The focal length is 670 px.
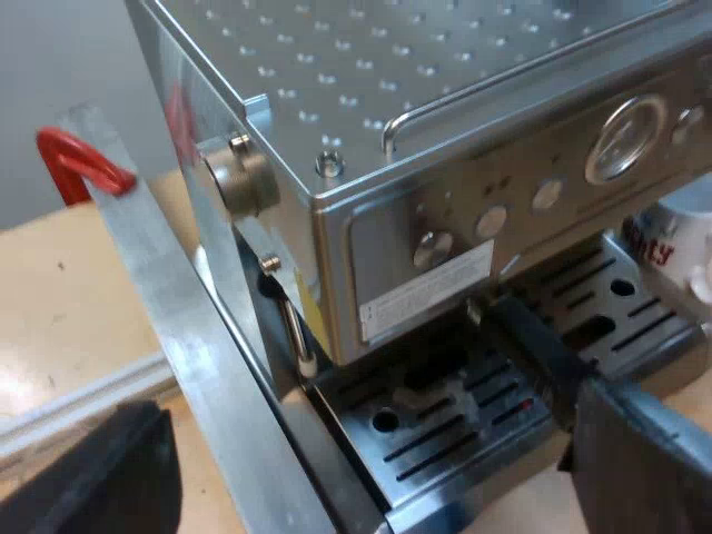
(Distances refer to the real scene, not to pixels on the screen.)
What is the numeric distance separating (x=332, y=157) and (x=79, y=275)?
0.50 meters

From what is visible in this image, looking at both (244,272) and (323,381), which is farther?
(323,381)

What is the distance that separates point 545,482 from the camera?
0.50m

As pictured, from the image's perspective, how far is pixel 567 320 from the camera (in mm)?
521

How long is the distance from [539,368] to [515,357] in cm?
1.8

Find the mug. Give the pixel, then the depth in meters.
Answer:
[673, 250], 0.571 meters

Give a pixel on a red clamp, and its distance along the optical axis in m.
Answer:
[78, 161], 0.678 m

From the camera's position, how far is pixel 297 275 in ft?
0.95

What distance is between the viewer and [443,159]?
243 millimetres

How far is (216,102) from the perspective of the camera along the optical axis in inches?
11.12

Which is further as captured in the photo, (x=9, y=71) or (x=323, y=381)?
(x=9, y=71)

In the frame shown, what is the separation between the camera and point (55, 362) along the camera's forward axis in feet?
1.96

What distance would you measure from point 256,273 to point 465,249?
0.16 meters

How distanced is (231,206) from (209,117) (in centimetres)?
4.2

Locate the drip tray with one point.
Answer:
(445, 428)

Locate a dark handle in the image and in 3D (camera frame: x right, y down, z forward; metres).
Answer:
(540, 347), at (0.087, 0.032, 0.335)

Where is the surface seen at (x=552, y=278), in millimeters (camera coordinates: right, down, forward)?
(152, -4, 550)

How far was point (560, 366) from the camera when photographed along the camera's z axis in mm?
328

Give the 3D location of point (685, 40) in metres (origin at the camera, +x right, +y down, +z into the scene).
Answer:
(0.130, -0.099, 0.276)

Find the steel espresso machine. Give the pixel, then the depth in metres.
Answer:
[445,145], 0.240 metres

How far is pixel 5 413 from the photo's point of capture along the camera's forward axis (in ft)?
1.85

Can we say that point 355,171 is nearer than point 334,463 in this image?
Yes
